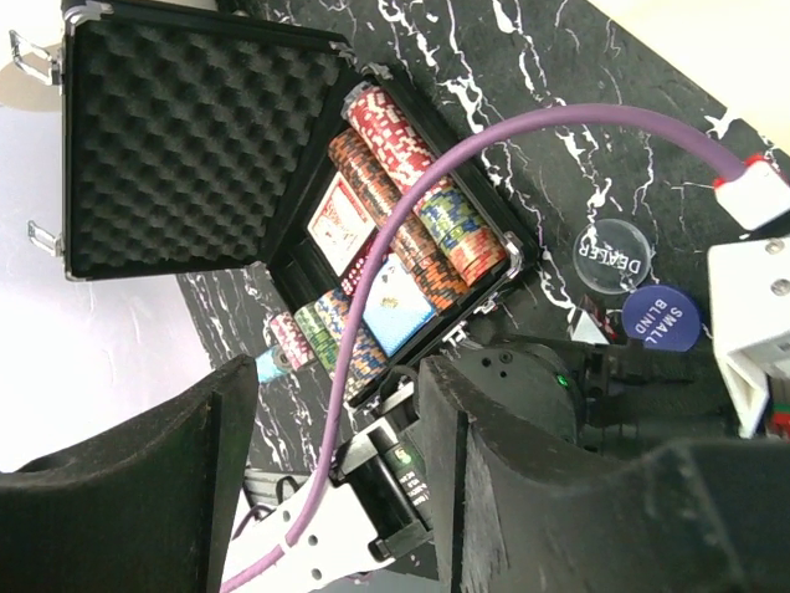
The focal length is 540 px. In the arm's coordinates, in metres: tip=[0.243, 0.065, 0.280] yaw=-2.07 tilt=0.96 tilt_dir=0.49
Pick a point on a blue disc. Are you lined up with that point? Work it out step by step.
Blue disc: at (658, 312)
Going straight down, the gripper lands at: (698, 209)
Error right in the picture ~ -0.007 m
Error up in the picture ~ -0.068 m
Picture right, in the arm's axes = (cos(yaw), sin(yaw)) = (cos(-2.07), sin(-2.07)) = (-0.479, -0.878)
Picture up, in the arm's axes = (-sin(yaw), cos(yaw)) = (0.878, -0.479)
Move = error right * picture right + error up * picture up = -0.007 * (-0.479, -0.878) + (-0.068) * (0.878, -0.479) = (-0.056, 0.039) m
Goal = tip + move = (0.243, 0.065) + (-0.056, 0.039) = (0.187, 0.104) m
Distance to move = sqrt((-0.056)**2 + 0.039**2) = 0.068 m
Lined up (within 0.02 m)? 0.068 >= 0.02, so no
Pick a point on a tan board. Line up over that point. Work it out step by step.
Tan board: at (784, 55)
Going straight down, the gripper lands at: (698, 209)
Error right in the picture ~ 0.022 m
Error up in the picture ~ 0.081 m
Picture right, in the arm's axes = (cos(yaw), sin(yaw)) = (cos(-2.07), sin(-2.07)) = (-0.479, -0.878)
Picture up, in the arm's axes = (-sin(yaw), cos(yaw)) = (0.878, -0.479)
Move = error right * picture right + error up * picture up = 0.022 * (-0.479, -0.878) + 0.081 * (0.878, -0.479) = (0.061, -0.058) m
Goal = tip + move = (0.243, 0.065) + (0.061, -0.058) = (0.304, 0.007) m
Distance to move = sqrt(0.061**2 + (-0.058)**2) = 0.084 m
Already lined up (within 0.02 m)? 0.084 >= 0.02, so no
